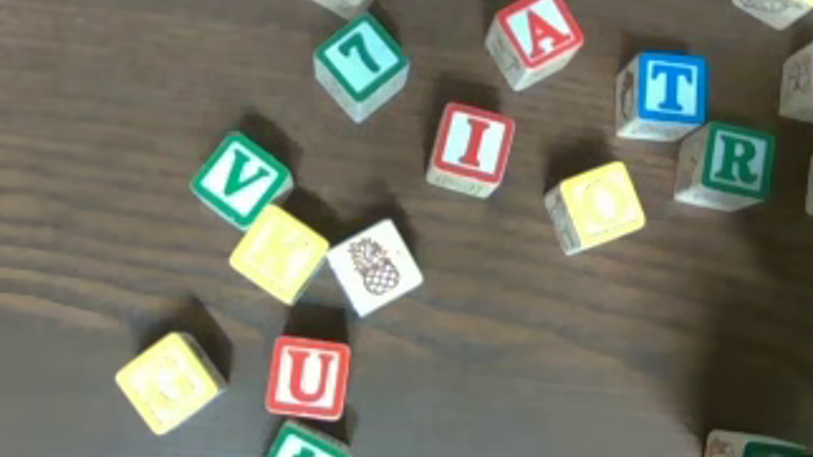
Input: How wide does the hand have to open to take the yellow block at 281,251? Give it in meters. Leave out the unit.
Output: 0.032
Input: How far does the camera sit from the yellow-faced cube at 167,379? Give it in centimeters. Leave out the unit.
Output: 32.4
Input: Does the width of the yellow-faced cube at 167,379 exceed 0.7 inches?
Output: yep
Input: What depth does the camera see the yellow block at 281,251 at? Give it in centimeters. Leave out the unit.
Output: 33.2
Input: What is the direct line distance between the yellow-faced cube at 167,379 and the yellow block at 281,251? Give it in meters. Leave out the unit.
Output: 0.068
